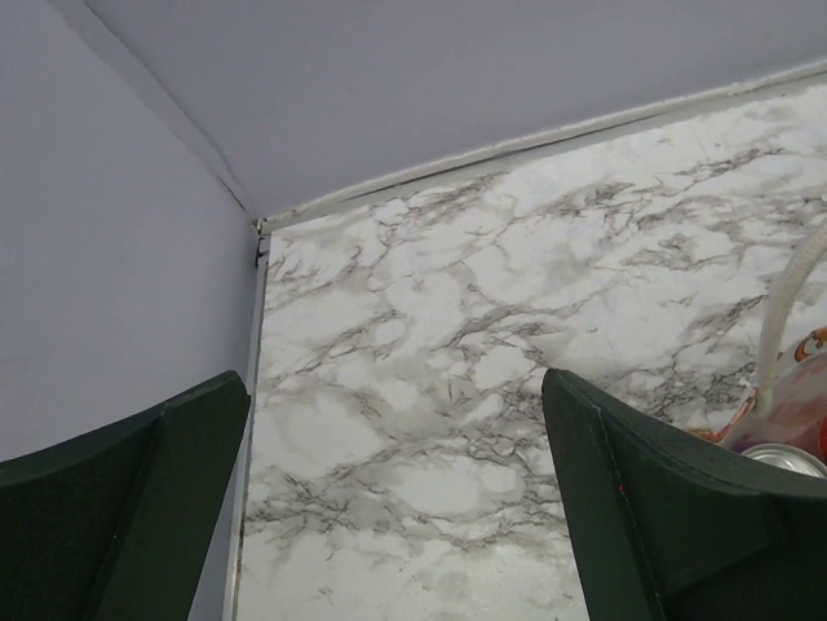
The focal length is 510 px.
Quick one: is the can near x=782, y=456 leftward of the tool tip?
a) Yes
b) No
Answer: b) No
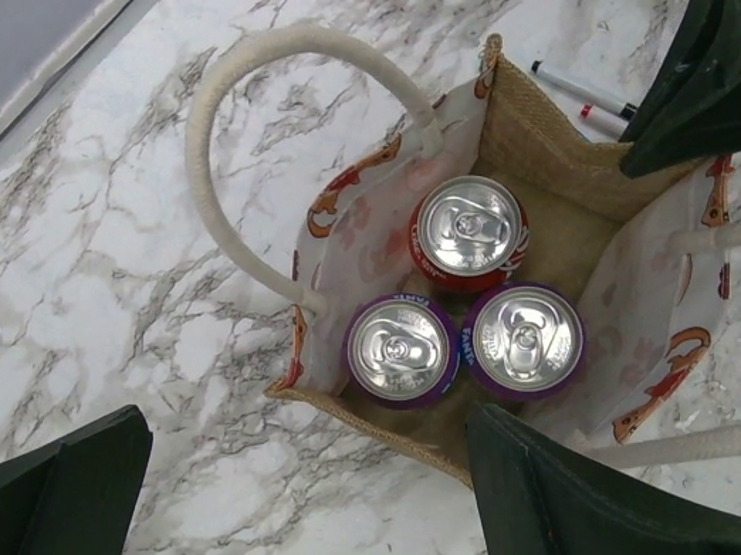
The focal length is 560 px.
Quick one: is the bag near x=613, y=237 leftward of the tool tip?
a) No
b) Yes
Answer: a) No
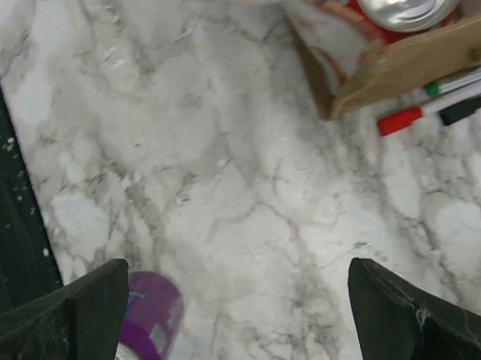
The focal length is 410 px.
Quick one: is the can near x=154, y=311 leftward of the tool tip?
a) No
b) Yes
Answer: b) Yes
